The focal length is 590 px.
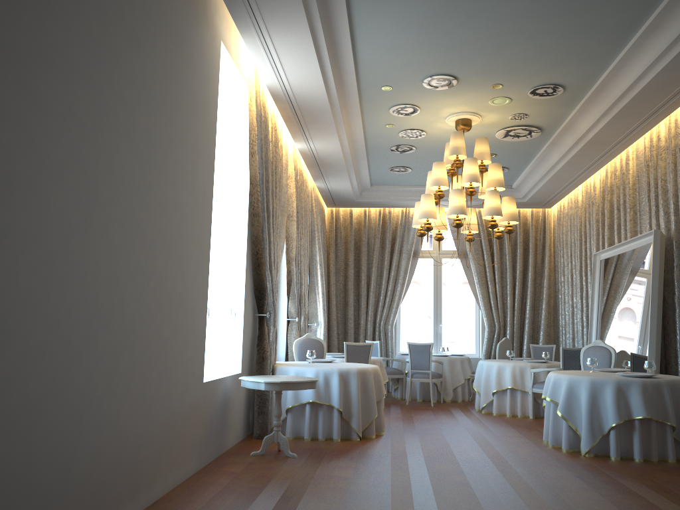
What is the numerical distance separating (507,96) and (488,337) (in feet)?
20.7

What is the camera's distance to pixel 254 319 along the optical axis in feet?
24.0

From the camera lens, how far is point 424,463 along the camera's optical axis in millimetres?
5742

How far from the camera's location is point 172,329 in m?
4.56

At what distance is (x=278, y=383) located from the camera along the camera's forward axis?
5730 mm

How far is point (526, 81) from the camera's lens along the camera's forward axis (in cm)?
715

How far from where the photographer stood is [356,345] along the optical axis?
8915 mm

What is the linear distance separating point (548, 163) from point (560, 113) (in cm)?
206

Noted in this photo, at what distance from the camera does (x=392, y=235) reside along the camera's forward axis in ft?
43.9

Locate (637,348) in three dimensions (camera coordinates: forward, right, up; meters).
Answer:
(7.77, 3.93, -1.23)

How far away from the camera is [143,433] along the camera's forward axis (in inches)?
159

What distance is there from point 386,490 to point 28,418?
2.90 meters

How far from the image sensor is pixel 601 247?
9983 millimetres

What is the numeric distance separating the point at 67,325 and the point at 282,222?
5.45 metres

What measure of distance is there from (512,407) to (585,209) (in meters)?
4.13

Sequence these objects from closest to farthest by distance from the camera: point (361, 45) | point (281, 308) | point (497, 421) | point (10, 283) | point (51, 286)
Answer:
point (10, 283) → point (51, 286) → point (361, 45) → point (497, 421) → point (281, 308)

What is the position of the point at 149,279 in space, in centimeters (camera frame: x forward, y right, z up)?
(412, -133, -17)

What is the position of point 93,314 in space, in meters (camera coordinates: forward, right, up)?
(3.35, -1.40, -0.34)

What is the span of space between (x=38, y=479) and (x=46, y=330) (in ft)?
2.35

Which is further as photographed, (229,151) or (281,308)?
(281,308)

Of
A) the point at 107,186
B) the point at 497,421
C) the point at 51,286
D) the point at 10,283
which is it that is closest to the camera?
the point at 10,283

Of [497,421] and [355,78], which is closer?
[355,78]
